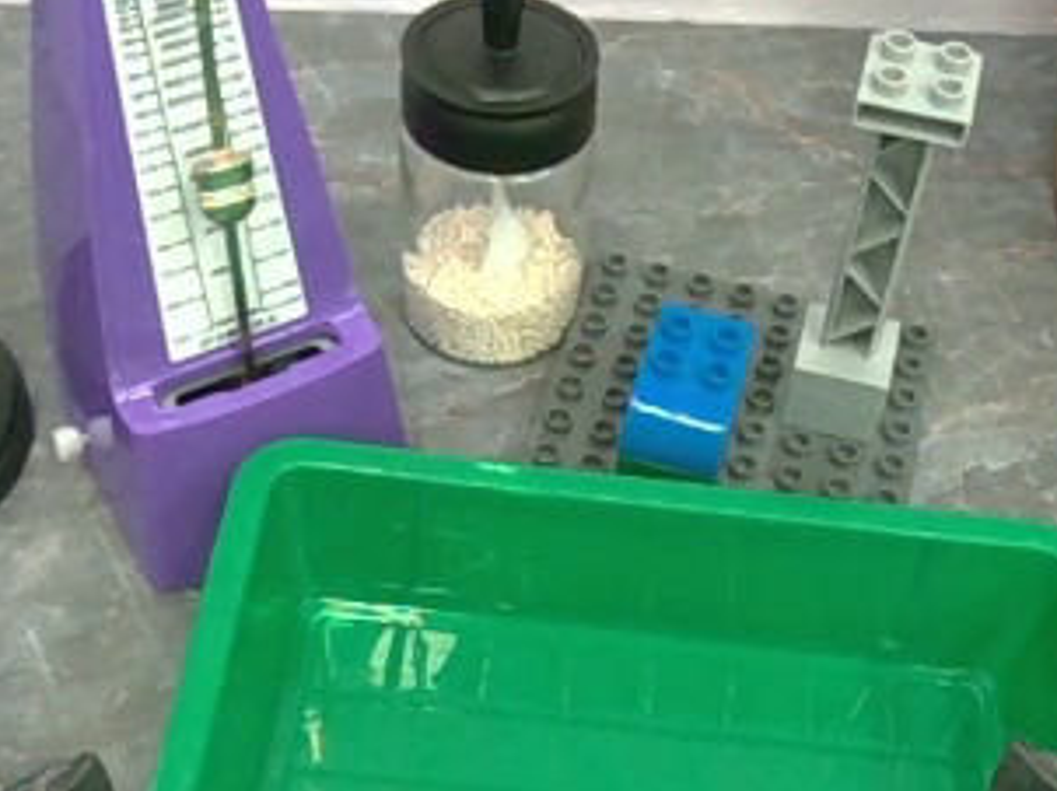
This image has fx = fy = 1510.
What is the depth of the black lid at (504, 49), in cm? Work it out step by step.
Physical span ≈ 6.0 cm
Opposite edges: (404, 49), (596, 49)
Apparent span = 596 − 404 = 192 px
Distance from the camera = focal length × physical span ÷ apparent span = 1510 × 6.0 ÷ 192 = 47.2 cm
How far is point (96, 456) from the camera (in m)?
0.48
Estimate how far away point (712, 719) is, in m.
0.46
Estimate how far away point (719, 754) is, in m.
0.45
